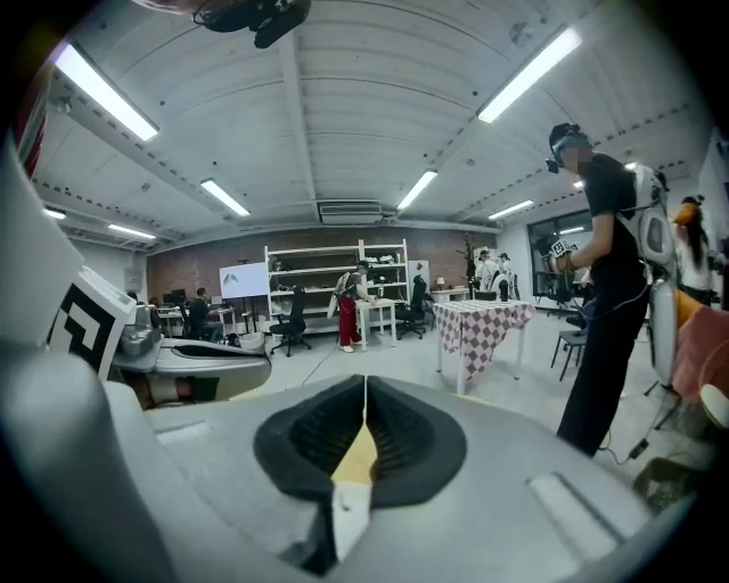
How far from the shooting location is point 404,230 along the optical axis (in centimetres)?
421.4

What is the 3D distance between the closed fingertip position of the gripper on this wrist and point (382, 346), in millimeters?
2759

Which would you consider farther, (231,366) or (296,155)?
(296,155)

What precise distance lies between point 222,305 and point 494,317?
4.463m

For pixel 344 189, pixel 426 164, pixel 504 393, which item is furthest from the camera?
pixel 344 189

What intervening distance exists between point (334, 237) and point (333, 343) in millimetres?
2386

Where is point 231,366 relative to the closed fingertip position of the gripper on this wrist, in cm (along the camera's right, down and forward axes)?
(-10.3, 0.9, 0.6)

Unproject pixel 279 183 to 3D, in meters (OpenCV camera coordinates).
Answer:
(-1.409, -1.758, 2.361)

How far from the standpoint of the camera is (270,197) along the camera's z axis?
2.693 m

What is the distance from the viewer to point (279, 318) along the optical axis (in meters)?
2.795

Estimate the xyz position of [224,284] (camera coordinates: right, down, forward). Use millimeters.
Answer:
(-2944, -141, 2985)

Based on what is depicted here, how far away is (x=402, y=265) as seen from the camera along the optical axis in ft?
11.804

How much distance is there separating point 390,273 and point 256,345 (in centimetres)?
298.0

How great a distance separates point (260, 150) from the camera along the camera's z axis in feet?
5.169

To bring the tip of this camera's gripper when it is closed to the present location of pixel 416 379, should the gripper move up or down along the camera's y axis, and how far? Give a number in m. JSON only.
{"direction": "down", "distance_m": 0.904}

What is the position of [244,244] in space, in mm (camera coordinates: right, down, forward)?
(-2820, -1086, 3416)

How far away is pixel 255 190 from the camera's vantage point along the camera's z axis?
2.376m

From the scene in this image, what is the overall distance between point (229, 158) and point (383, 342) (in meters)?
3.629

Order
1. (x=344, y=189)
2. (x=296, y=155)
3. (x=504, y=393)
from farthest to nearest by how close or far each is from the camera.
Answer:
(x=344, y=189), (x=296, y=155), (x=504, y=393)

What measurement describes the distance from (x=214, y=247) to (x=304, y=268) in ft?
7.771

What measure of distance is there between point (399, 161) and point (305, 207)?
6.748 feet

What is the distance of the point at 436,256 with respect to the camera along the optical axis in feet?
14.451

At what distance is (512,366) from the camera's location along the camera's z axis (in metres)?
1.498

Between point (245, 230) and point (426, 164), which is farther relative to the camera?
point (245, 230)

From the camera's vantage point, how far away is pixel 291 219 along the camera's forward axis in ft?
11.763

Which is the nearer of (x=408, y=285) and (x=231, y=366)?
(x=231, y=366)

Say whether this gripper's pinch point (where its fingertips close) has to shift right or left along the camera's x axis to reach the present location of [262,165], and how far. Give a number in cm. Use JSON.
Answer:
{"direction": "left", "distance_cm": 142.5}
